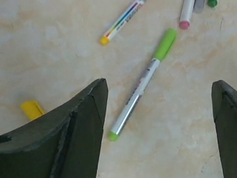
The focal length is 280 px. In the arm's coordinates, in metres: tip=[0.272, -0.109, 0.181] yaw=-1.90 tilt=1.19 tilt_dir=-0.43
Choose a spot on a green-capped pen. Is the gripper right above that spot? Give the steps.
Green-capped pen: at (140, 87)
Where the gripper would land: (126, 114)
Error right in the image ≈ 0.014 m
Error up in the image ≈ 0.029 m
Image right, in the arm's axes = (cos(yaw), sin(yaw)) = (cos(-1.90), sin(-1.90)) = (-0.323, -0.946)
Image up, in the arm's axes = (-sin(yaw), cos(yaw)) = (0.946, -0.323)
Move = error right × image right + error up × image up = 0.014 × (-0.323, -0.946) + 0.029 × (0.946, -0.323) = (0.023, -0.023) m
Target = tip + move = (0.272, -0.109) + (0.023, -0.023) = (0.295, -0.132) m
Distance to move = √(0.023² + (-0.023)²) = 0.033 m
Lined up (within 0.02 m)? 0.033 ≥ 0.02, so no
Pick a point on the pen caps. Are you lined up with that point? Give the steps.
Pen caps: at (164, 45)
Where the gripper would land: (126, 114)
Error right in the image ≈ 0.041 m
Error up in the image ≈ 0.079 m
Image right, in the arm's axes = (cos(yaw), sin(yaw)) = (cos(-1.90), sin(-1.90)) = (-0.323, -0.946)
Image up, in the arm's axes = (-sin(yaw), cos(yaw)) = (0.946, -0.323)
Move = error right × image right + error up × image up = 0.041 × (-0.323, -0.946) + 0.079 × (0.946, -0.323) = (0.061, -0.064) m
Target = tip + move = (0.272, -0.109) + (0.061, -0.064) = (0.333, -0.173) m
Distance to move = √(0.061² + (-0.064)²) = 0.088 m
Lined up (within 0.02 m)? 0.088 ≥ 0.02, so no
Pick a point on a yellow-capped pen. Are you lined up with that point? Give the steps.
Yellow-capped pen: at (137, 2)
Where the gripper would land: (126, 114)
Error right in the image ≈ 0.007 m
Error up in the image ≈ 0.128 m
Image right, in the arm's axes = (cos(yaw), sin(yaw)) = (cos(-1.90), sin(-1.90)) = (-0.323, -0.946)
Image up, in the arm's axes = (-sin(yaw), cos(yaw)) = (0.946, -0.323)
Move = error right × image right + error up × image up = 0.007 × (-0.323, -0.946) + 0.128 × (0.946, -0.323) = (0.119, -0.048) m
Target = tip + move = (0.272, -0.109) + (0.119, -0.048) = (0.391, -0.157) m
Distance to move = √(0.119² + (-0.048)²) = 0.128 m
Lined up (within 0.02 m)? 0.128 ≥ 0.02, so no
